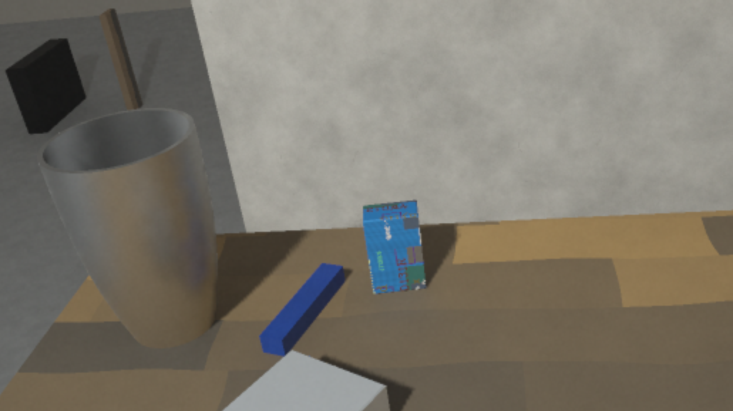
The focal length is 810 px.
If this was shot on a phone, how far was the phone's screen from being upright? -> approx. 28 deg
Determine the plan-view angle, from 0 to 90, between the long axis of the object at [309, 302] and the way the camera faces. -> approx. 29 deg
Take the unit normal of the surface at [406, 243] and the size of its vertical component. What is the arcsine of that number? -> approx. 0 deg
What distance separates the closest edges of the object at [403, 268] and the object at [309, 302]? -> approx. 18 millimetres
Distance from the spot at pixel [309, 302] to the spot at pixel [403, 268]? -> approx. 60 millimetres
